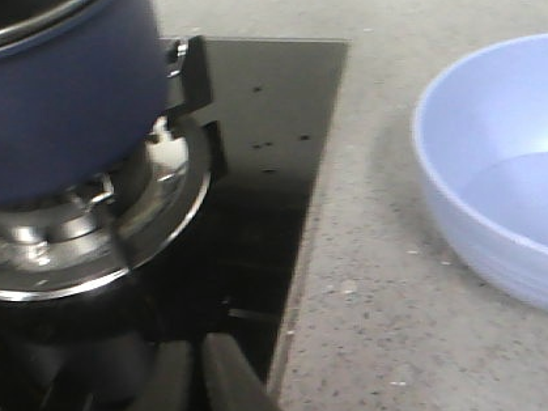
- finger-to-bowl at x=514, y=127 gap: 27.6 centimetres
